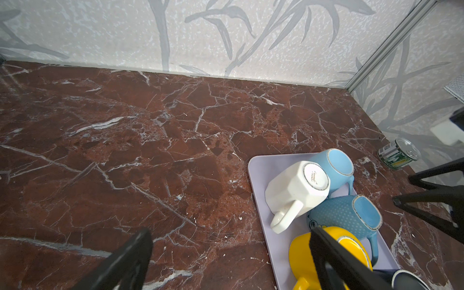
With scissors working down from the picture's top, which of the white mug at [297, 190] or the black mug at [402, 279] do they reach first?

The white mug

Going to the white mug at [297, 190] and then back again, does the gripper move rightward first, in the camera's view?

Yes

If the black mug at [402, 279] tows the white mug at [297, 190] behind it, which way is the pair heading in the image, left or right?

Right

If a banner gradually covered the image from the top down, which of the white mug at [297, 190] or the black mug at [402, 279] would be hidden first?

The white mug

